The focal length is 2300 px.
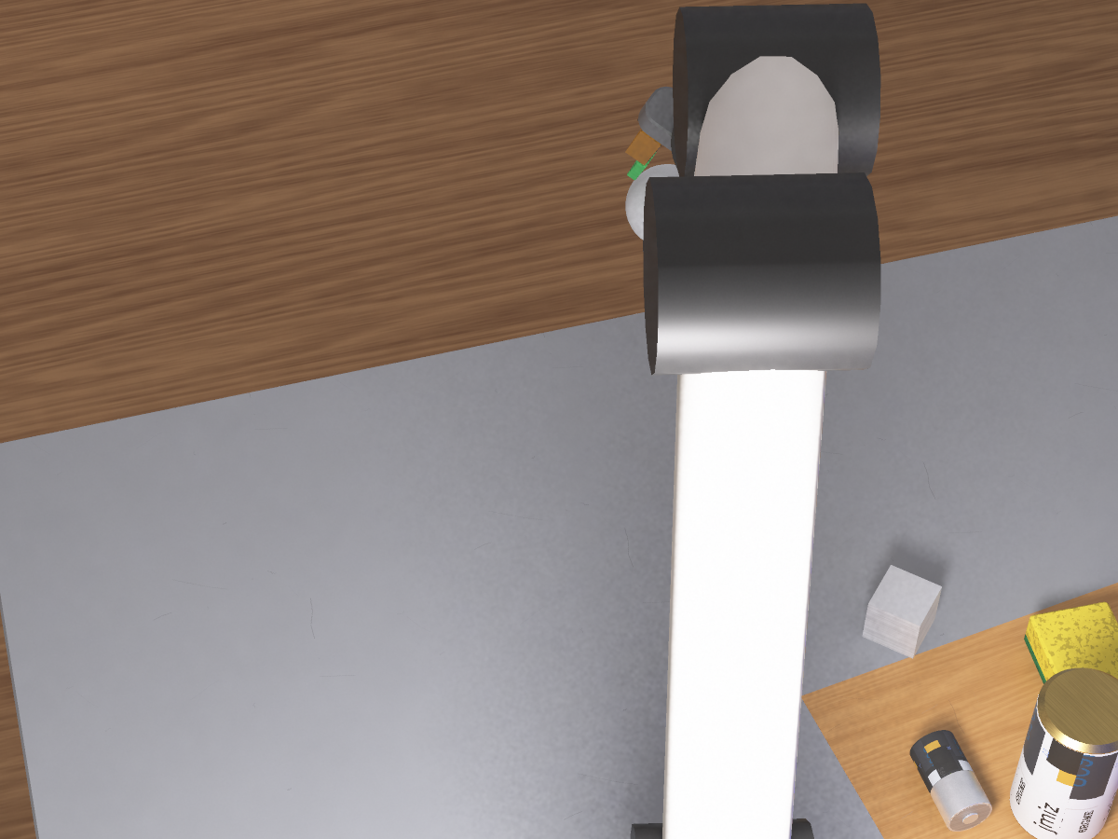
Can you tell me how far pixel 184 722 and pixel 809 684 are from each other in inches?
17.32

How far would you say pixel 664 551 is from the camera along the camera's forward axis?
5.609 ft

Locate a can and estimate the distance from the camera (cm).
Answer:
[1069,757], 146.8 cm

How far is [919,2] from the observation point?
121.59 inches

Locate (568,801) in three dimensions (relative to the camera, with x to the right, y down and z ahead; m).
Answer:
(0.007, 0.260, 1.568)

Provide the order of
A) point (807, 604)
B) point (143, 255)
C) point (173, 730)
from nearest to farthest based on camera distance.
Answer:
1. point (807, 604)
2. point (173, 730)
3. point (143, 255)

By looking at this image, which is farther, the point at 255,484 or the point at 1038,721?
the point at 255,484

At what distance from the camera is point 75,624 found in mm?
1662

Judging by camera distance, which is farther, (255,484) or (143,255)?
(143,255)

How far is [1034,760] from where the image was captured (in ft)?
4.922

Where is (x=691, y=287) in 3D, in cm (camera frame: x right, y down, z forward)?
(5.9, -5.9, 102.5)

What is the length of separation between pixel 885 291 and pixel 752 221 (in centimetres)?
87.8

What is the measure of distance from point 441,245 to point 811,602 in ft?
3.925

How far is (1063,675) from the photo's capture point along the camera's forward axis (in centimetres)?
149.2

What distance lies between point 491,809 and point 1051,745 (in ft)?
1.235

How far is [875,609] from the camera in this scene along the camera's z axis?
1630mm

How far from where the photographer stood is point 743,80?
117.0 cm

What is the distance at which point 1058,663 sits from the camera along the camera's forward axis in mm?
1612
